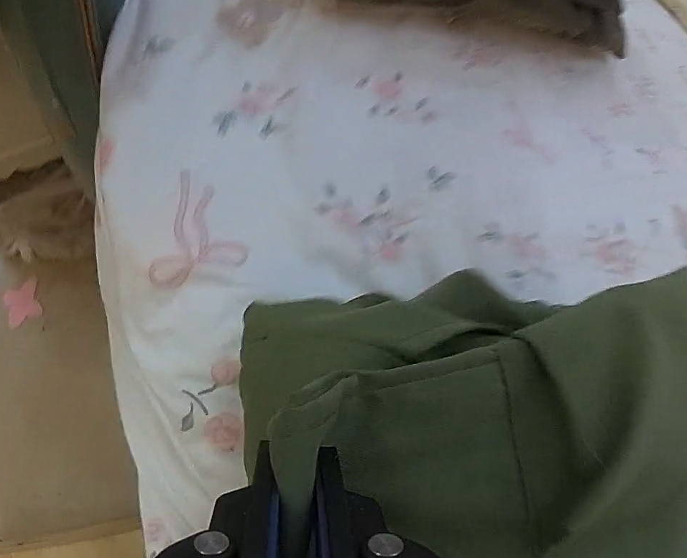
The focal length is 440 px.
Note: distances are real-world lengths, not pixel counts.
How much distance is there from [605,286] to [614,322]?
0.364ft

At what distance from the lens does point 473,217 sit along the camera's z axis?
0.25 metres

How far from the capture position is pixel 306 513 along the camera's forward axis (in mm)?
89

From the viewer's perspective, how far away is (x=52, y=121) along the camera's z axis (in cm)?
27.7

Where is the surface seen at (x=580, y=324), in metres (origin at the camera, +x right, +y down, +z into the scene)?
(0.097, 0.015, 0.161)

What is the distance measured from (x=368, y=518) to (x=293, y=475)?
0.02 metres

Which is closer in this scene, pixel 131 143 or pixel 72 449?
pixel 131 143

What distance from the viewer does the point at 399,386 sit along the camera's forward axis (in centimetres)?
13.2

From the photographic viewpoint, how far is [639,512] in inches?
5.83

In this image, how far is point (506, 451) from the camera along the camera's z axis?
13.7cm

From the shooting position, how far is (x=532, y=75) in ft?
1.03

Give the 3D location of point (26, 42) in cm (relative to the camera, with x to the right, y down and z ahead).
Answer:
(-19.5, -16.7, 20.0)

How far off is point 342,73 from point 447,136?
7.6 cm

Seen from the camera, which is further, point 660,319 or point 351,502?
point 660,319

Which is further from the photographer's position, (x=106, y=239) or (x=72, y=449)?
(x=72, y=449)

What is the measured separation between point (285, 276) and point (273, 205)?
0.04m

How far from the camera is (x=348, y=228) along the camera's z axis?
0.738ft

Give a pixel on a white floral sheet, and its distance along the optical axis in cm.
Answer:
[363,135], 24.8 cm
